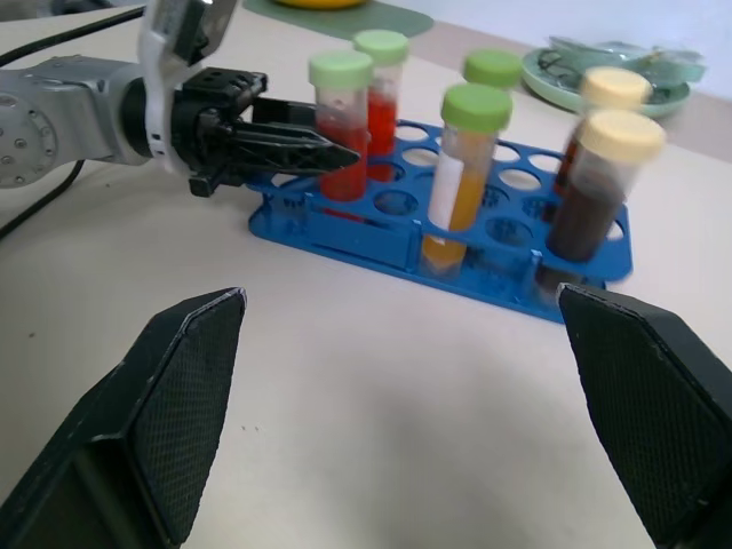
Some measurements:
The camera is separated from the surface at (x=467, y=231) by 262 millimetres.
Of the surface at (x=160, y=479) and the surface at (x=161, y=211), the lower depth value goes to the surface at (x=160, y=479).
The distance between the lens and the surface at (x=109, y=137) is 260 millimetres.
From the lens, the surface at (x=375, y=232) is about 275 millimetres away.
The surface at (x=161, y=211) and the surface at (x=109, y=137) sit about 71 millimetres from each other.
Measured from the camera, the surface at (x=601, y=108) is 245 millimetres away.
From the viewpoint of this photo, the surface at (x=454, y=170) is 237 millimetres away.
